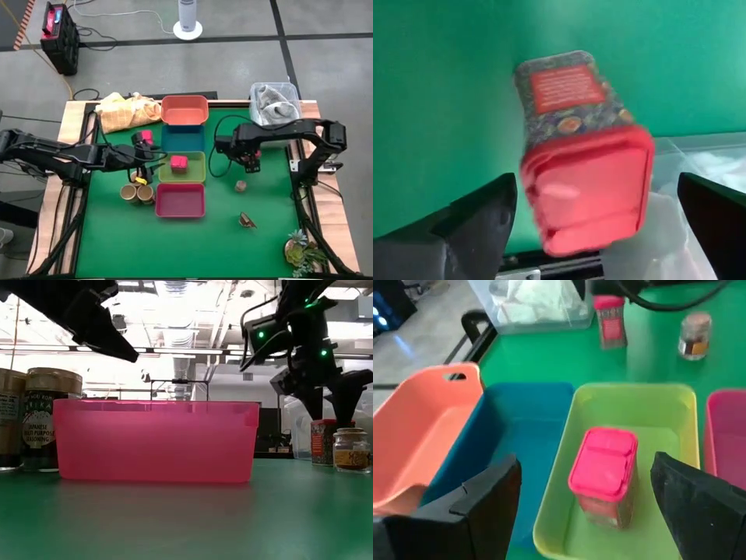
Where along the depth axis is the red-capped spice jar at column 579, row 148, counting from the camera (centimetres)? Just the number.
7.5

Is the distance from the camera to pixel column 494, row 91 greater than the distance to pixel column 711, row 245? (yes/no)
yes

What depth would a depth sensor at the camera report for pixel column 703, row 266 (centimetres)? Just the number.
20.0

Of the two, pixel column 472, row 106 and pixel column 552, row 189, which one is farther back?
pixel column 472, row 106

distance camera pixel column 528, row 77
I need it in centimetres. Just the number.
12.1

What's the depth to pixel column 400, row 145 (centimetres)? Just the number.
15.5

